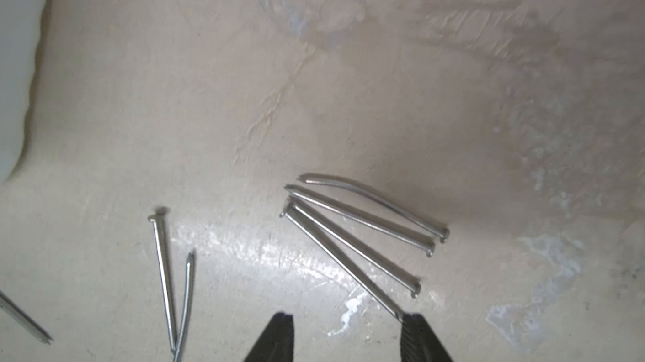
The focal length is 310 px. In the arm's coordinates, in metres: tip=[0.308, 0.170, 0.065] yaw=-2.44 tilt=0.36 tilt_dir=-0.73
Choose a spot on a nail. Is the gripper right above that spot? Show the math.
Nail: pixel (372, 221)
Spot straight below the gripper: (355, 256)
Error right in the image ≈ 0.008 m
Error up in the image ≈ 0.018 m
Image right, in the arm's axes = (cos(yaw), sin(yaw)) = (cos(-2.44), sin(-2.44)) = (-0.764, -0.645)
Image up, in the arm's axes = (-sin(yaw), cos(yaw)) = (0.645, -0.764)
Move = error right * image right + error up * image up = 0.008 * (-0.764, -0.645) + 0.018 * (0.645, -0.764) = (0.005, -0.019) m
New position = tip + move = (0.308, 0.170) + (0.005, -0.019) = (0.313, 0.151) m
Distance to move = sqrt(0.005^2 + (-0.019)^2) = 0.01965 m
Lined up (within 0.02 m)? 0.01965 < 0.02, so yes
